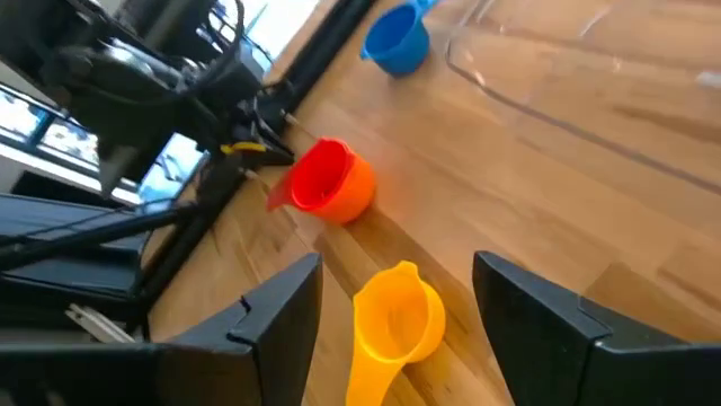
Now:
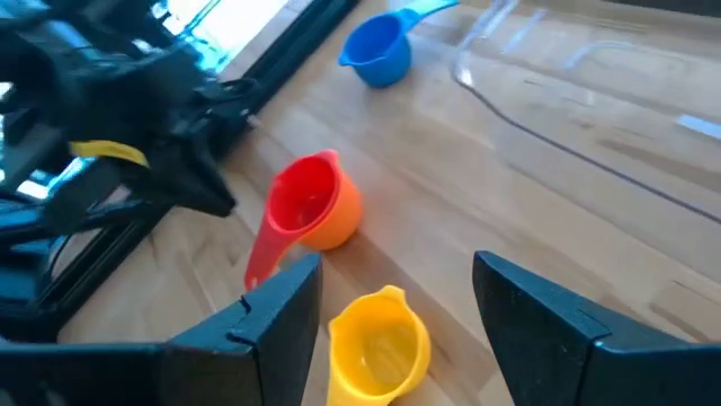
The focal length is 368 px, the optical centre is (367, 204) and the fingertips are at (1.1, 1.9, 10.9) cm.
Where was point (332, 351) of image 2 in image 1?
[356, 322]
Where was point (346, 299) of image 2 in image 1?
[367, 270]
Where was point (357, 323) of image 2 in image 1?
[377, 295]
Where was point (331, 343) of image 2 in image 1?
[355, 315]
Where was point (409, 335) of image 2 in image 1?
[422, 305]
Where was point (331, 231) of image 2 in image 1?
[345, 206]
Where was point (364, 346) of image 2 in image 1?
[384, 315]
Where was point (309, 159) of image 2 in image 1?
[325, 143]
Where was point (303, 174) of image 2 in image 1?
[320, 157]
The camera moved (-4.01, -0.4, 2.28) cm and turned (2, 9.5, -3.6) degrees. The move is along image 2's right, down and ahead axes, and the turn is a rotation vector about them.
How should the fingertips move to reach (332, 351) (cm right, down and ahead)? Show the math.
In image 1: (356, 322)
Lens distortion: small
Corrected for the turn = (356, 322) rotated by (-2, -9.5, 3.6) degrees = (285, 336)
Disparity in x = 285 - 332 = -47 px
Pixels from centre = 285 - 367 = -82 px
Depth = (focal length * move right - pixels from centre * move ahead) / disparity = (368 * (-4.01) - (-82) * 2.28) / (-47) = (-1475.68 - (-186.96)) / (-47) = -1288.72 / (-47) = 27.4 cm
Right of the camera = (x - centre x) * depth / focal length = (332 - 367) * 27.4 / 368 = -2.6 cm
Down from the camera = (y - centre y) * depth / focal length = (351 - 204) * 27.4 / 368 = 10.9 cm
From the fingertips = (right, down, depth) - fingertips = (-2.6, 10.9, 27.4) - (1.1, 1.9, 10.9) = (-3.7, 9.0, 16.5) cm
Between the fingers? no
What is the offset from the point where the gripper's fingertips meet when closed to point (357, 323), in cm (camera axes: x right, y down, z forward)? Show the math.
In image 1: (377, 295)
Lens distortion: small
Corrected for the turn = (377, 295) rotated by (-2, -9.5, 3.6) degrees = (309, 308)
Disparity in x = 309 - 357 = -48 px
Pixels from centre = 309 - 367 = -58 px
Depth = (focal length * move right - pixels from centre * move ahead) / disparity = (368 * (-4.01) - (-58) * 2.28) / (-48) = (-1475.68 - (-132.24)) / (-48) = -1343.44 / (-48) = 28.0 cm
Right of the camera = (x - centre x) * depth / focal length = (357 - 367) * 28.0 / 368 = -0.8 cm
Down from the camera = (y - centre y) * depth / focal length = (323 - 204) * 28.0 / 368 = 9.1 cm
From the fingertips = (right, down, depth) - fingertips = (-0.8, 9.1, 28.0) - (1.1, 1.9, 10.9) = (-1.9, 7.2, 17.1) cm
Between the fingers? no
